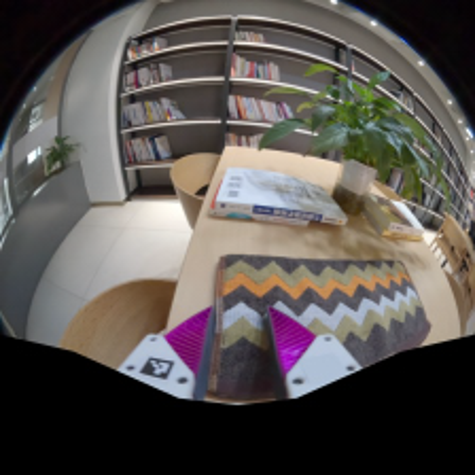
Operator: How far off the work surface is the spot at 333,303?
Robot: 0.6in.
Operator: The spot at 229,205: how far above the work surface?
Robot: 1.1in.
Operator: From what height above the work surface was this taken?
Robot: 7.8in.
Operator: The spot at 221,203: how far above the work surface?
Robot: 1.2in.
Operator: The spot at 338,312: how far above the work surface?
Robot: 0.6in.
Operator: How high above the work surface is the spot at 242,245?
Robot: 0.0in.
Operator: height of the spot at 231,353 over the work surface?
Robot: 0.6in.
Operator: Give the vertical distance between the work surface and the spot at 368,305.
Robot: 0.7in.
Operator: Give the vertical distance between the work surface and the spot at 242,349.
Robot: 0.6in.
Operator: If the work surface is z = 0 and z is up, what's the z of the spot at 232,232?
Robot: 0.0in.
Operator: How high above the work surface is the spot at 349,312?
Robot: 0.6in.
